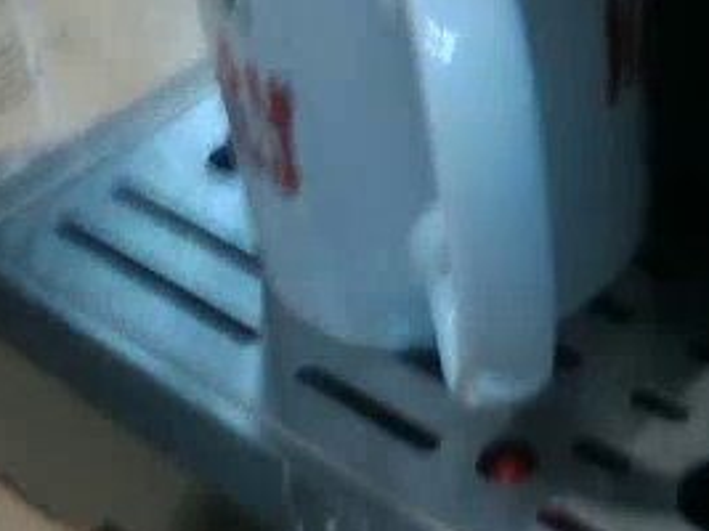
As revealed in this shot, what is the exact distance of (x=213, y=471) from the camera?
289mm

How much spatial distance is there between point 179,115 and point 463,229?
0.142 m

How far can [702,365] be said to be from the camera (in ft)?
0.924

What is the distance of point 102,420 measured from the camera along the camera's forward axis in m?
0.310

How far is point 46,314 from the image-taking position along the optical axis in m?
0.329

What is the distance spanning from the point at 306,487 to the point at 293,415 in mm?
17

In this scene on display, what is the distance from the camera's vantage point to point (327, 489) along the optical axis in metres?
0.277

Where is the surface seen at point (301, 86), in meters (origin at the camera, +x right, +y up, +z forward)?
(-0.009, 0.030, 0.271)

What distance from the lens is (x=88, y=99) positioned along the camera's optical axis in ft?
1.587

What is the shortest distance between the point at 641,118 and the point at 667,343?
44mm

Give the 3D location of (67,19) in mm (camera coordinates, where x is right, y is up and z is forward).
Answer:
(-90, 77, 523)

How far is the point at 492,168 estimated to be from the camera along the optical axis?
235 millimetres

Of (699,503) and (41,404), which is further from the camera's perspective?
(41,404)

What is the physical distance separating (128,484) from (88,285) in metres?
0.043

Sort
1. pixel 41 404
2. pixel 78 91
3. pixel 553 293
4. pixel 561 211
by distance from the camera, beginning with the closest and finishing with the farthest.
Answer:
pixel 553 293 < pixel 561 211 < pixel 41 404 < pixel 78 91

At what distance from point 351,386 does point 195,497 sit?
35 mm

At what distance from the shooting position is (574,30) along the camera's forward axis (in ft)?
0.891

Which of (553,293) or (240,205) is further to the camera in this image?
(240,205)

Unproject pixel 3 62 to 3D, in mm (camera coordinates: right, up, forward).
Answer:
(-92, 53, 437)

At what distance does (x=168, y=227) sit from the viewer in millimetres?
338

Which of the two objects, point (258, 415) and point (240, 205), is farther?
point (240, 205)

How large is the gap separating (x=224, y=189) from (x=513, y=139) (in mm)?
121

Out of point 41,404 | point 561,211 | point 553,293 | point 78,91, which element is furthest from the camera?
point 78,91
